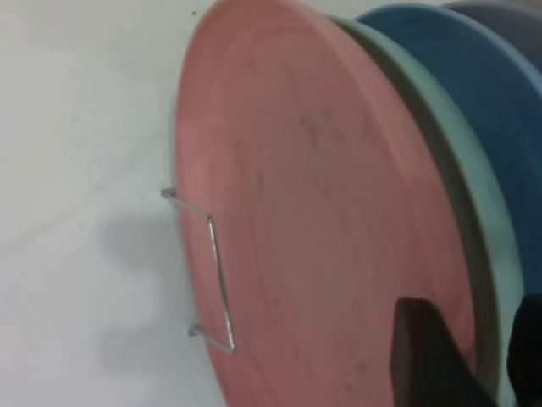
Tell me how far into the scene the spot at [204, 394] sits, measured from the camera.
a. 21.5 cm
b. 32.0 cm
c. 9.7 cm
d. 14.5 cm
b
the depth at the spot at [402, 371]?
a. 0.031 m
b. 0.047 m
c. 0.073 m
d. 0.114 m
d
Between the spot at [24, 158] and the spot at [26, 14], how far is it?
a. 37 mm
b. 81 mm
b
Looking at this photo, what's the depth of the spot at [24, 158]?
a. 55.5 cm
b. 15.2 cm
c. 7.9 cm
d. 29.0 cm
d
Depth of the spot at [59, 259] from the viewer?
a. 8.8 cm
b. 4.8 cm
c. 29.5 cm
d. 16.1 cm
c
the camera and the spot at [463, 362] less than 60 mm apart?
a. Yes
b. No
b
